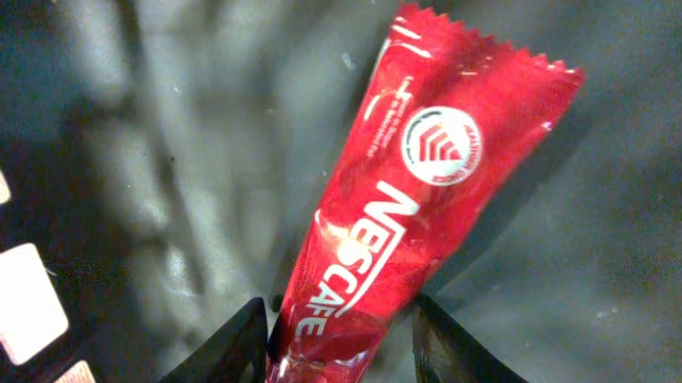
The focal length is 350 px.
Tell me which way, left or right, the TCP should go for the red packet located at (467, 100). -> right
